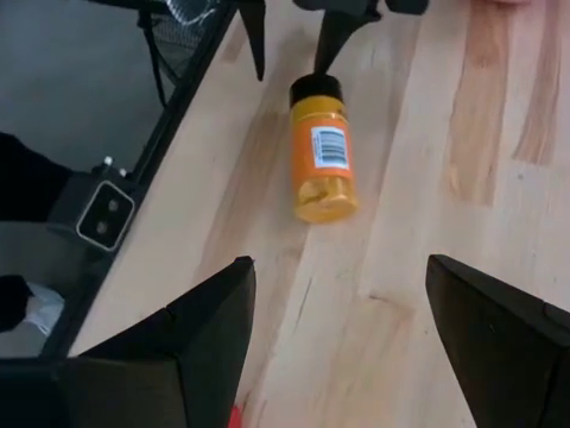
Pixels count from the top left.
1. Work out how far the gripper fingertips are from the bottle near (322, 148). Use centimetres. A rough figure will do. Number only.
18
